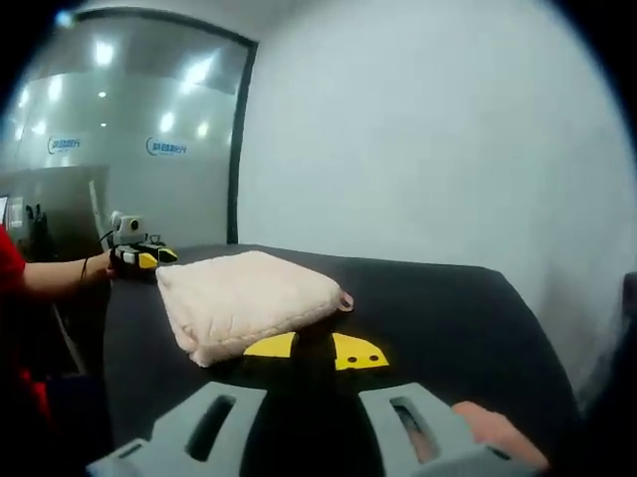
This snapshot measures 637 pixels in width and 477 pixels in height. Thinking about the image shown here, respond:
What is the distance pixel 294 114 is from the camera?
86.9 cm

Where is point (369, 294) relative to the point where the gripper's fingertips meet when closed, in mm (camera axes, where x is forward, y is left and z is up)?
(185, -69, -32)

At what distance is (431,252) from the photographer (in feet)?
1.895

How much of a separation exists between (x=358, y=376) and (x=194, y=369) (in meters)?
0.128

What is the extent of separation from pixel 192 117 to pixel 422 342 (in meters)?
1.348

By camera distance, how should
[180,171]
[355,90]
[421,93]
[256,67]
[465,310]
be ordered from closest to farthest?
[465,310], [421,93], [355,90], [180,171], [256,67]

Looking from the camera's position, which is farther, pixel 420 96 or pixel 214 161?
pixel 214 161

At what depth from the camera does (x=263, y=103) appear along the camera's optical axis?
3.313 ft

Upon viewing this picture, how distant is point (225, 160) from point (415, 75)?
3.576ft

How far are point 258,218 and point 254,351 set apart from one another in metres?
1.028

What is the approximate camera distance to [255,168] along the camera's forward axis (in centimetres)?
106.2

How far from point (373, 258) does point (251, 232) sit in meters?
0.710

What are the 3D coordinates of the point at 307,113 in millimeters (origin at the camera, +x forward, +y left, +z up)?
(825, 50, 558)

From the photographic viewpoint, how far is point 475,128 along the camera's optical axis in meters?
0.437

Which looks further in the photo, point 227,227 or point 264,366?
point 227,227

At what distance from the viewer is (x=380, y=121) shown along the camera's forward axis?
63.2cm

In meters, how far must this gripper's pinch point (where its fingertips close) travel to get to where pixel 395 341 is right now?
0.084

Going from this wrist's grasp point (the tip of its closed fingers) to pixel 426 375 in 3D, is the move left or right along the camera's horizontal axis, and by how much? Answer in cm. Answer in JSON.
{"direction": "right", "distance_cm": 7.0}

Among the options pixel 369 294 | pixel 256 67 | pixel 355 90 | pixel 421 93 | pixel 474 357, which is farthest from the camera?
pixel 256 67

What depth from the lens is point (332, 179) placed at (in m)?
0.776

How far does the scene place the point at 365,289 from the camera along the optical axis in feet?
1.115

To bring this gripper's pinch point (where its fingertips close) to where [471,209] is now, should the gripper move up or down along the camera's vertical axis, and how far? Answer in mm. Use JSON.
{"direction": "up", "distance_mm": 140}

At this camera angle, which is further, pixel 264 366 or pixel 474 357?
pixel 474 357

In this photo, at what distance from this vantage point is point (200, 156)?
990 millimetres

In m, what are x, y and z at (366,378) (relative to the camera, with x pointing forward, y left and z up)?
(0.071, -0.020, -0.058)

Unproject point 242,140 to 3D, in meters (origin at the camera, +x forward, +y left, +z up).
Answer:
(1.135, 0.466, 0.601)

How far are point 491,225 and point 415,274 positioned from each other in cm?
29.6
